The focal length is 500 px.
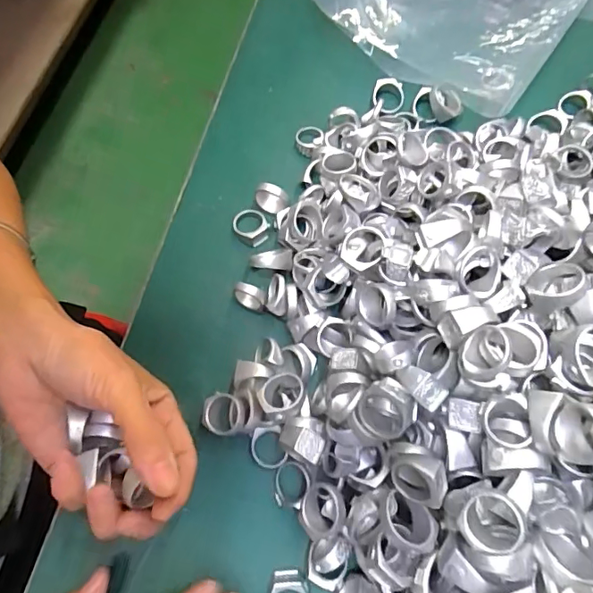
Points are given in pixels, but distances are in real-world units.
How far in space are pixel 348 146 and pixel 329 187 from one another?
30 mm

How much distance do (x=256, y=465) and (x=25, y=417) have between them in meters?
0.128

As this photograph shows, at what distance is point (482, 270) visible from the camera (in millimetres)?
272

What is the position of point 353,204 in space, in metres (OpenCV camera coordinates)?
(0.033, -0.056, 0.298)

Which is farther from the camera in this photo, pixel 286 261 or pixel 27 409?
pixel 286 261

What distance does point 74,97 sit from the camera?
4.004 ft

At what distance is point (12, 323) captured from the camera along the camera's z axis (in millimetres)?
254

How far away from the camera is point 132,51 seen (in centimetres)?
125.2

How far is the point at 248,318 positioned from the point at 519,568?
181mm

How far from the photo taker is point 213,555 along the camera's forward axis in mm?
289

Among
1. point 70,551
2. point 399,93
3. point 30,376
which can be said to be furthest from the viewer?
point 399,93

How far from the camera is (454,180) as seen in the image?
286mm

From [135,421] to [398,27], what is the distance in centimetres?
32.3

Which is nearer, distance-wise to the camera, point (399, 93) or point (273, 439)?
point (273, 439)

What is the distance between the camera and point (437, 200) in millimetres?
291

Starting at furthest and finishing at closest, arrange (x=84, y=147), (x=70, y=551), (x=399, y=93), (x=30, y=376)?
(x=84, y=147) → (x=399, y=93) → (x=70, y=551) → (x=30, y=376)

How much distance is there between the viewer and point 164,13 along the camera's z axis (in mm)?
1315

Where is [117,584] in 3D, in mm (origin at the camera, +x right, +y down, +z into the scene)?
(-96, 149, 280)

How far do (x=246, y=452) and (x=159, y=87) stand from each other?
115.5 centimetres

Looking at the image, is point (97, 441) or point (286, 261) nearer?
point (97, 441)

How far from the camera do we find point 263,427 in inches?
11.69

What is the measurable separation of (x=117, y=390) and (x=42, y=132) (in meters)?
1.217

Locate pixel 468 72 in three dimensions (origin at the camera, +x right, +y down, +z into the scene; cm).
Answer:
(12.2, -16.1, 35.1)
